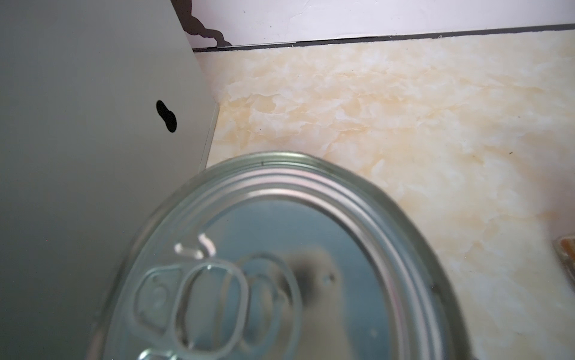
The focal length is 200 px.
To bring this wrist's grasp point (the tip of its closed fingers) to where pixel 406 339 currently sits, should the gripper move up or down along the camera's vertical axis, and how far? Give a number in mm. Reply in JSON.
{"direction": "down", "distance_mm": 20}

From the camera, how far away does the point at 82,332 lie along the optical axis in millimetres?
89

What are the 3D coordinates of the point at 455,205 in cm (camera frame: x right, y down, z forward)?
(14.3, 2.7, 16.2)

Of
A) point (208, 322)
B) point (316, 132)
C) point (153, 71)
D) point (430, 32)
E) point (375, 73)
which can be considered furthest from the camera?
point (430, 32)

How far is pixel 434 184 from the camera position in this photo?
172 millimetres

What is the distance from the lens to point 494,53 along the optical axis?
0.24 m

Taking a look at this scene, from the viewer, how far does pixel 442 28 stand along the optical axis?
0.29 m

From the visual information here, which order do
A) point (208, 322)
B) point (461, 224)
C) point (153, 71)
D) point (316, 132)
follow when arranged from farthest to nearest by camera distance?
point (316, 132) > point (461, 224) > point (153, 71) > point (208, 322)

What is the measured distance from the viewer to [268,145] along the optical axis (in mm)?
208

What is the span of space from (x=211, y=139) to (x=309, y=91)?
0.12 metres

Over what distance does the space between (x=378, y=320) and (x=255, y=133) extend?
0.571 feet

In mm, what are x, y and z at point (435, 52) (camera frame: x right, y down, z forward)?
(193, -135, 248)

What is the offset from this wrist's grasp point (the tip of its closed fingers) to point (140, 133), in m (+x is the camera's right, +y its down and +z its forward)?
(-0.082, -0.071, 0.026)

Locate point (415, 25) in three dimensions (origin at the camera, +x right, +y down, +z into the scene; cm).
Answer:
(19.8, -19.6, 29.2)

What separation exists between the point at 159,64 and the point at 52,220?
104mm

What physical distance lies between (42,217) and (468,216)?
251 millimetres

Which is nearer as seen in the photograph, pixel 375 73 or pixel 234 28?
pixel 375 73

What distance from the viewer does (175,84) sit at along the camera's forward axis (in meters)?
0.15

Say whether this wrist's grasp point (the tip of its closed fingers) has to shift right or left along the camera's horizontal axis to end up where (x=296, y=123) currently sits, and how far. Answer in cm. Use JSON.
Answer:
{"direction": "right", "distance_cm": 2.0}

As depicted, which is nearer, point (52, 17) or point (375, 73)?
point (52, 17)

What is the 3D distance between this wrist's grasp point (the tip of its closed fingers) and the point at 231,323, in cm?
2.9

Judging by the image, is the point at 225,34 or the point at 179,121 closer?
the point at 179,121

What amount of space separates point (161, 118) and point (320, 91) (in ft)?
0.56

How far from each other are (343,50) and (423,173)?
0.591ft

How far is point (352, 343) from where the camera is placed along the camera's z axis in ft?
0.26

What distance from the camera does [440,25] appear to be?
0.951 ft

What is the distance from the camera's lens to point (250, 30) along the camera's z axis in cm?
31.1
